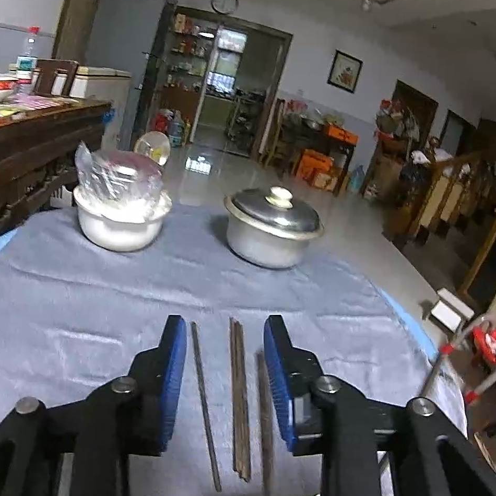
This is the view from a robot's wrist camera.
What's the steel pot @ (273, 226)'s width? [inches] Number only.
7.6
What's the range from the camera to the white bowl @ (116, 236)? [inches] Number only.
20.6
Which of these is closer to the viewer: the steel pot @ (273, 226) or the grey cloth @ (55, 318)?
grey cloth
